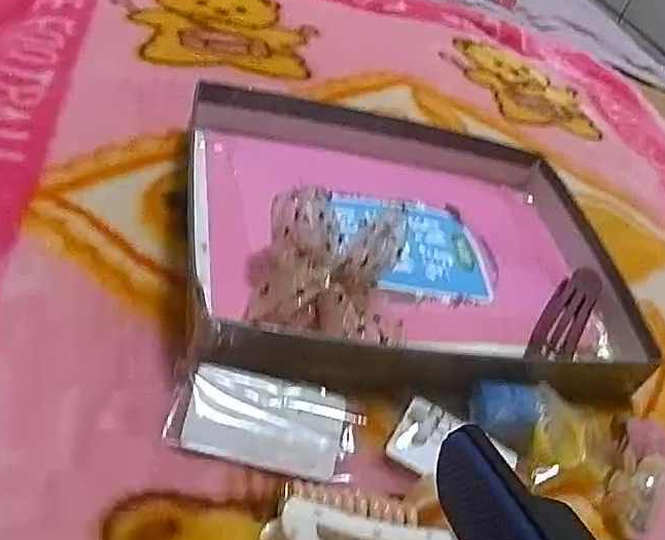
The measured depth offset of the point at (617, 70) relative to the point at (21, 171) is 58.7 cm.
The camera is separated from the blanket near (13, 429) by 23.9 cm.
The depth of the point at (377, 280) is 38.6 cm.
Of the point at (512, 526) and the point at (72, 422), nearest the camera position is the point at (512, 526).
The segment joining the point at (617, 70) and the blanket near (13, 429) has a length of 102.1 cm.
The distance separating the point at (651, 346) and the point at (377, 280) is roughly 19.6 cm.
